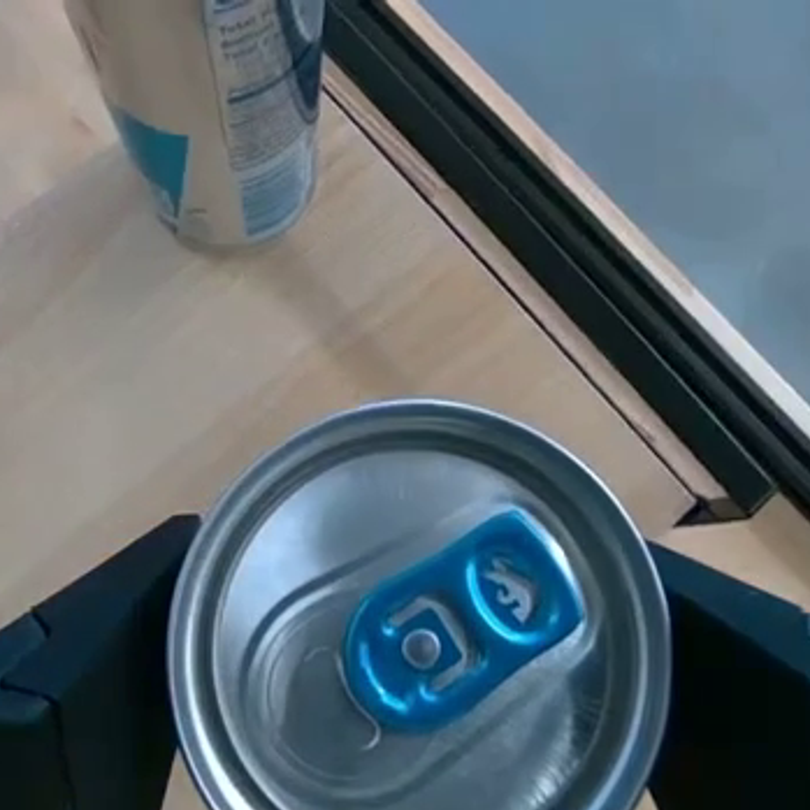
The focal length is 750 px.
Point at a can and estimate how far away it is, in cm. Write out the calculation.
Pixel: (418, 625)
Opposite edges: (170, 620), (666, 615)
Size in pixels = sqrt((666 - 170)^2 + (620 - 615)^2) = 496 px
True size: about 5.2 cm
Distance from the camera = focal length * true size / size in pixels = 750 * 5.2 / 496 = 7.9 cm
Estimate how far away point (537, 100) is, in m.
1.362
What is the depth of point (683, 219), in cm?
132.8
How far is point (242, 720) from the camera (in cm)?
7.6
